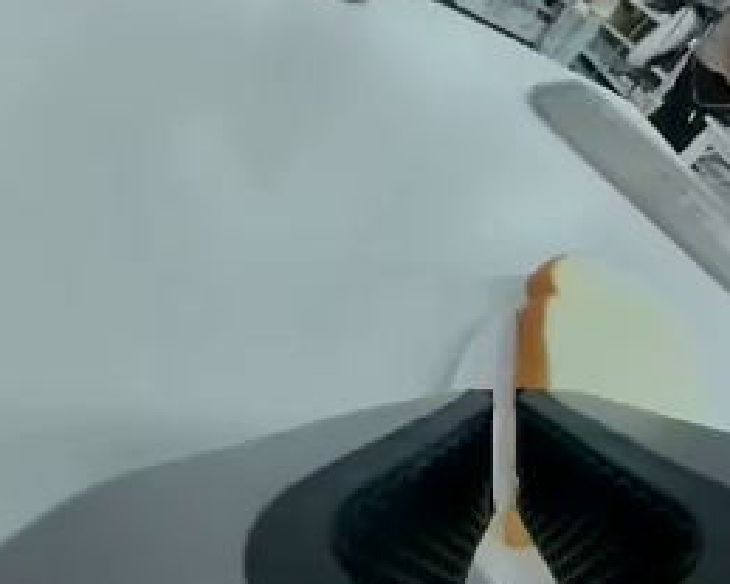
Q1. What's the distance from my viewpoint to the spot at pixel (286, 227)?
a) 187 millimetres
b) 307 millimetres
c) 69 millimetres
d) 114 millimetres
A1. a) 187 millimetres

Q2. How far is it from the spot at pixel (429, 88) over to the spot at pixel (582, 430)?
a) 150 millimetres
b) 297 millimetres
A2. b) 297 millimetres

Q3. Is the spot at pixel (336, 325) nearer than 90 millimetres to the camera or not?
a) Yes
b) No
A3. b) No

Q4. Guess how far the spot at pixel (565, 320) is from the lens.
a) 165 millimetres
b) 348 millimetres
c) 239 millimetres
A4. a) 165 millimetres

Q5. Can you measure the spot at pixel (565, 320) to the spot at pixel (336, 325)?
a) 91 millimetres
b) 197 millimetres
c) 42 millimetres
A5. a) 91 millimetres

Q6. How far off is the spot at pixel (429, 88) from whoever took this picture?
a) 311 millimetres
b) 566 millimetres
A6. a) 311 millimetres

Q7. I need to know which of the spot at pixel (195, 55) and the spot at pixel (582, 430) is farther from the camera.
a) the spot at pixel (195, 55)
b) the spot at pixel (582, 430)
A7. a) the spot at pixel (195, 55)

